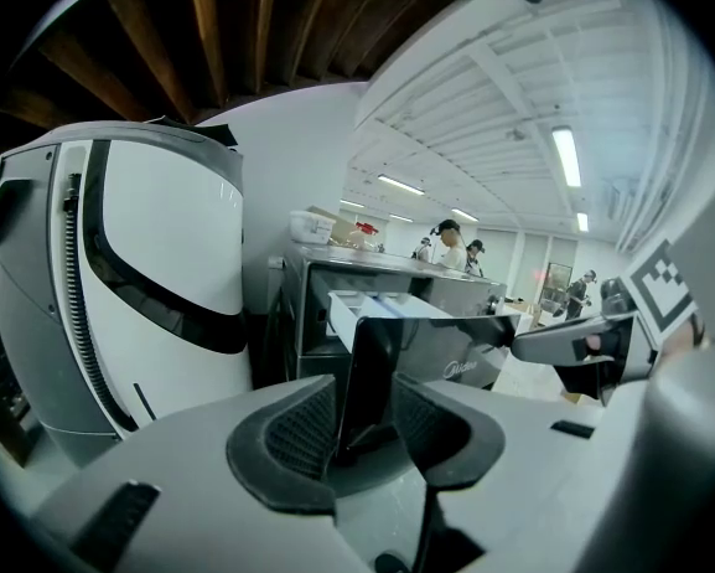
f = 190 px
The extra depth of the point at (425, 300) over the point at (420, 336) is 0.19 m.
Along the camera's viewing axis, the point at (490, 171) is 2.56 m out.
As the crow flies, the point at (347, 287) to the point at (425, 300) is 0.14 m.
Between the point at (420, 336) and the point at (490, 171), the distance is 3.93 m.
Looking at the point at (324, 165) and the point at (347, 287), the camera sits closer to the point at (347, 287).
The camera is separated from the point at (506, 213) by 4.17 m.
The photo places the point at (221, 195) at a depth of 0.30 m.
